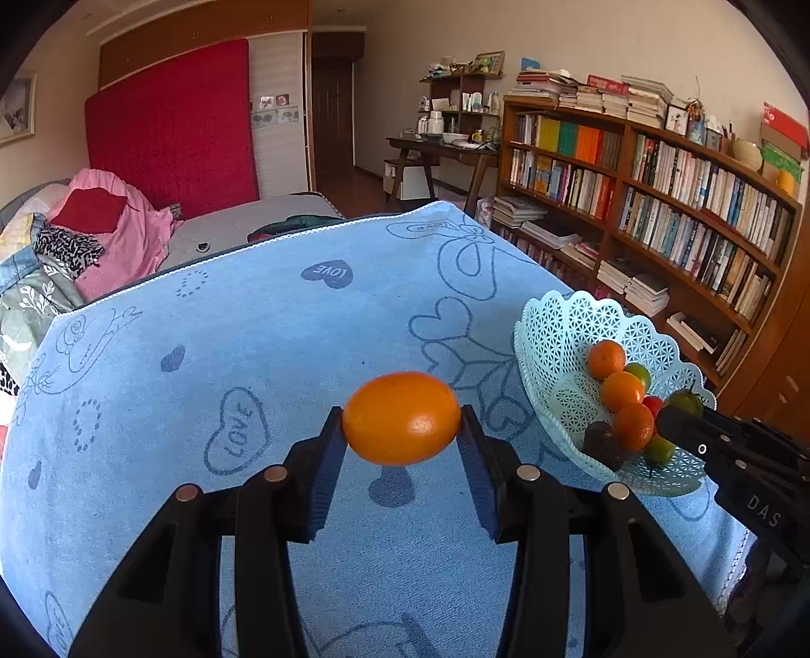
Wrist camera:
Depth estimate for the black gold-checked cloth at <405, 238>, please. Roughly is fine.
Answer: Not found
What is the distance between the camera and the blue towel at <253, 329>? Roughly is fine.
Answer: 303 mm
